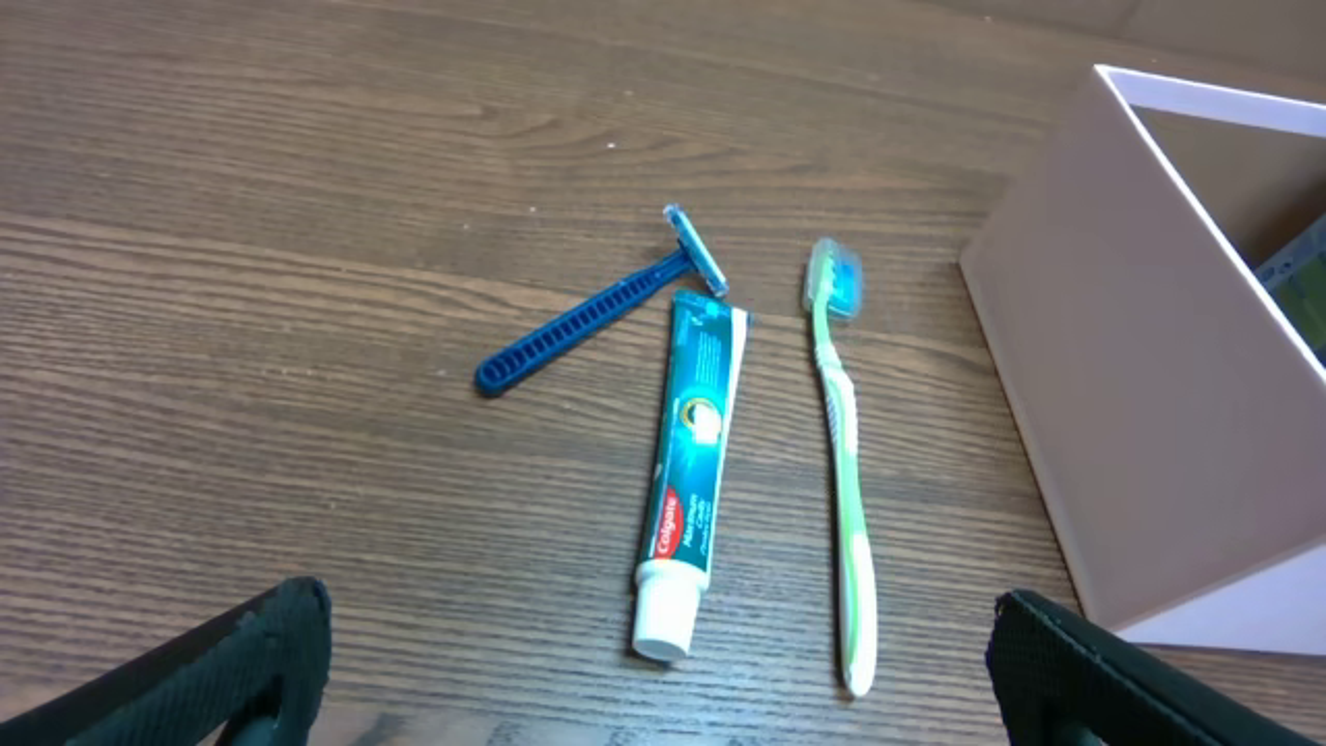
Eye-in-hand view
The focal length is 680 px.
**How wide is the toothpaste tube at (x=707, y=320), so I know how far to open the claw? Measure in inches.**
0.8

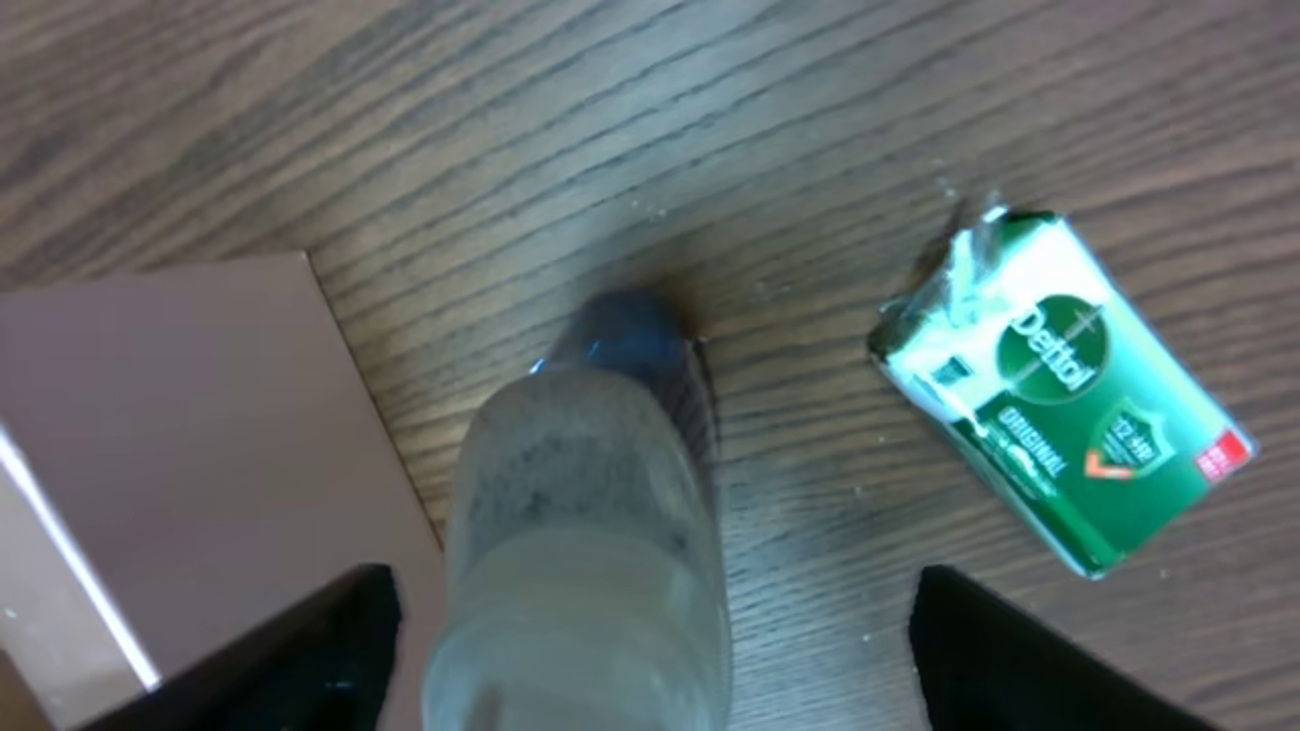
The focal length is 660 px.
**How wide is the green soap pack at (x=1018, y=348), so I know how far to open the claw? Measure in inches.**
2.1

